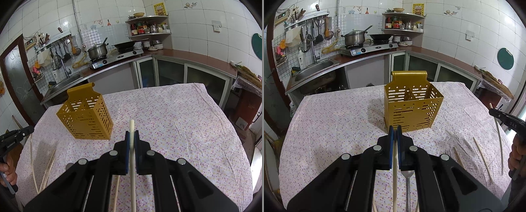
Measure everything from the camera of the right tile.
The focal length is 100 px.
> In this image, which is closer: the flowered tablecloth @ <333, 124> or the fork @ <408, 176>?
The fork.
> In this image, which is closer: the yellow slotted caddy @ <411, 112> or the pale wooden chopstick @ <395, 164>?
The pale wooden chopstick.
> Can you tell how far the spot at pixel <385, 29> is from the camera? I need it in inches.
~56 in.
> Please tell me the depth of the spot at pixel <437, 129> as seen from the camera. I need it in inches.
~13 in.
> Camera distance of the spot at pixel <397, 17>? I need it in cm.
~134 cm.
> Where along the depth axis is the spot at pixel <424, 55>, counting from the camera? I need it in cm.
~120 cm.
